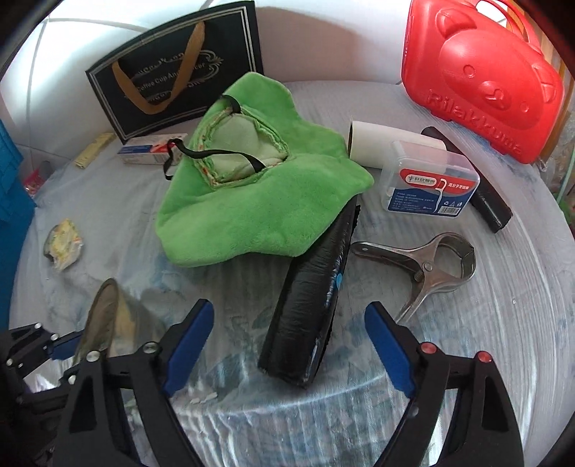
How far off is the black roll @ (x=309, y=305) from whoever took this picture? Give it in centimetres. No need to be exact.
Approximately 12 cm.
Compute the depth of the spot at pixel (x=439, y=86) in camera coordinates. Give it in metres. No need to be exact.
Approximately 0.21 m.
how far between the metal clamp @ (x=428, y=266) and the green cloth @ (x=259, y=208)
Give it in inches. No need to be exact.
Approximately 5 in.
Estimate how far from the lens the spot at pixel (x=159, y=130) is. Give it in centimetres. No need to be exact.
Approximately 29 cm.
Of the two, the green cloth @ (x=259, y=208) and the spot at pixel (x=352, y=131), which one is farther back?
The spot at pixel (x=352, y=131).
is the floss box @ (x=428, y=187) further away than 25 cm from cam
Nope.
